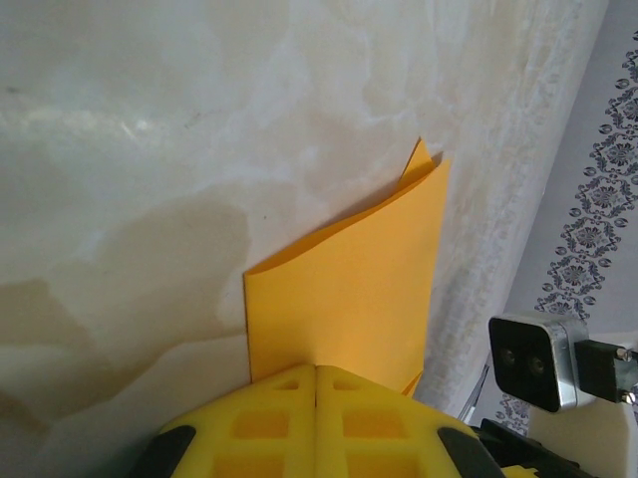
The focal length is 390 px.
Question: From where this photo was taken, how far away is the spot at pixel (164, 454) (centimetres)? A rough figure will do. Leave out the unit.
Answer: 6

Question: From where this photo was taken, how far away is the paper near (349, 289) (centimetres)? A rough figure will do. Leave out the unit.
Answer: 10

Question: From where this photo was taken, how far away is the spot at pixel (414, 194) (centimetres)? A rough figure will do. Leave out the unit.
Answer: 12

Question: From where this photo was taken, how far away is the spot at pixel (509, 66) (centimetres)? A rough figure will do. Leave out the unit.
Answer: 18

